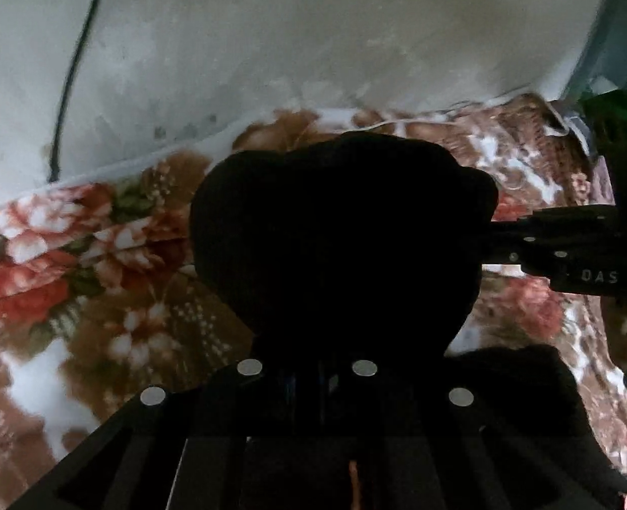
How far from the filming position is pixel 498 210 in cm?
45.3

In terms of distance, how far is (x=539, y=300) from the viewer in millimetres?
395

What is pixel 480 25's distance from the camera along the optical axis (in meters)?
0.367

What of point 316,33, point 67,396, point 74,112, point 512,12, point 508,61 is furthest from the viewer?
point 508,61

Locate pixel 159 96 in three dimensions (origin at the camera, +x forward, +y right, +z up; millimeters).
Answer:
(268, -165, 167)

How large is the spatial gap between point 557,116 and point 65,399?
3.628 ft

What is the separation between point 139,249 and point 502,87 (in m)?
0.772

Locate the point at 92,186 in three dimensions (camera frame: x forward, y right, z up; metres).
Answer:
(0.276, -0.249, 0.073)

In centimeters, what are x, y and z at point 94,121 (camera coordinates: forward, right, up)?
(24.4, -23.3, 13.7)

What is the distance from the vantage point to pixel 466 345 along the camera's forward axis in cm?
33.9

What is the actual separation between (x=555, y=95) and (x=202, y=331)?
3.707ft

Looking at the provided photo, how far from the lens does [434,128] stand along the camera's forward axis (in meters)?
0.425

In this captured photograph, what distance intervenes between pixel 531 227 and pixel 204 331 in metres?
0.288

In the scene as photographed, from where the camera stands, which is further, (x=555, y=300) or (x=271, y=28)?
(x=555, y=300)

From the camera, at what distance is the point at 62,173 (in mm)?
262

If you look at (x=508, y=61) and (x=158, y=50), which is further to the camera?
(x=508, y=61)

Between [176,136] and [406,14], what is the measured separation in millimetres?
345

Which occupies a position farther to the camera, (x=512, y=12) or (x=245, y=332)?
(x=512, y=12)

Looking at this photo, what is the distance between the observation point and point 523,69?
0.519 m

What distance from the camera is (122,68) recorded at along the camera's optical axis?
0.718 ft

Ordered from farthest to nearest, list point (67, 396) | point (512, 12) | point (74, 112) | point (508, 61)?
point (508, 61), point (512, 12), point (74, 112), point (67, 396)

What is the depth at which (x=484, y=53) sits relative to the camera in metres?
0.431

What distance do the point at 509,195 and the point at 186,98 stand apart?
54.6 cm
